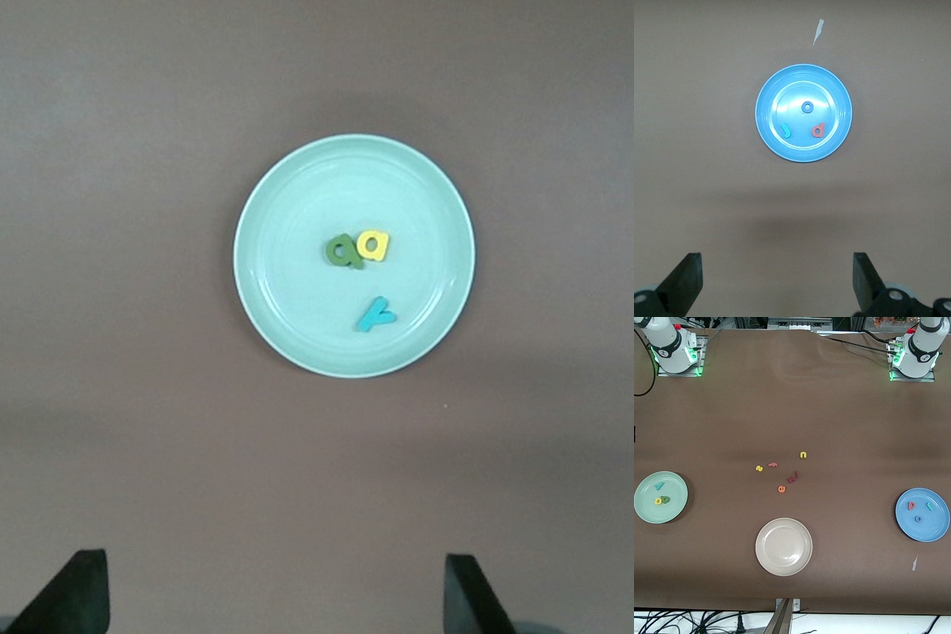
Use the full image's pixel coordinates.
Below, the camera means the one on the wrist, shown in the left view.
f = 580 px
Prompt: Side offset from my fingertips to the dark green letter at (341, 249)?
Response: 3.3 cm to the right

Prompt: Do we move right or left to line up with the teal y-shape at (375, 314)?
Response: right

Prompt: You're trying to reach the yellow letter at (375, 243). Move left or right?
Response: right

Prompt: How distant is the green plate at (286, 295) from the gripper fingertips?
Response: 34.8 cm

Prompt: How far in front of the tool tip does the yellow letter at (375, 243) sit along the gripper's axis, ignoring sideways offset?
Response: 33.4 cm

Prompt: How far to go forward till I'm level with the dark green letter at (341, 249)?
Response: 33.6 cm

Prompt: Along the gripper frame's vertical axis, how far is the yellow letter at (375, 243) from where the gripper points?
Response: 11.8 cm up

